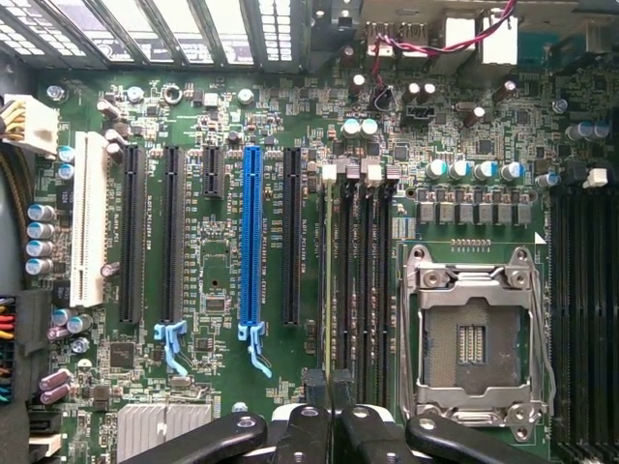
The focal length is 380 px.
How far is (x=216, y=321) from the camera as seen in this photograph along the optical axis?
7.92 inches

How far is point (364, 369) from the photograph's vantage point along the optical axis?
200mm

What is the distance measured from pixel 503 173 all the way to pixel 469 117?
1.40 inches

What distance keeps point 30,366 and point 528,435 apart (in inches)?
10.12

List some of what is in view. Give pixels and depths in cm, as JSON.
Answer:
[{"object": "ram", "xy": [329, 280], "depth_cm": 19.9}, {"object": "cpu socket", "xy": [474, 338], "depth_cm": 20.2}]

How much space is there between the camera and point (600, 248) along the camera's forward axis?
206 millimetres

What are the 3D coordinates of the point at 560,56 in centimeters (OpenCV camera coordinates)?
(13.8, -9.9, 20.6)

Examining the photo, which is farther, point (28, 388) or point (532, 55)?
point (532, 55)

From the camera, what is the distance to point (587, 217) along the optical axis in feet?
0.672

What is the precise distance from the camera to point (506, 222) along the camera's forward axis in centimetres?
20.1

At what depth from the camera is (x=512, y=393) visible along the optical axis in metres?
0.199

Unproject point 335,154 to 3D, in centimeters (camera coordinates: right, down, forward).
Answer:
(1.4, -4.4, 20.6)

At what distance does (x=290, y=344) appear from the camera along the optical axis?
20.2 centimetres

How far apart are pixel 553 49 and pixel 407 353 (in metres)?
0.184

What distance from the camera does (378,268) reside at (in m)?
0.202

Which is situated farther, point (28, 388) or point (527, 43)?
point (527, 43)

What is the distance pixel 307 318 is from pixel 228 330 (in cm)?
4.2
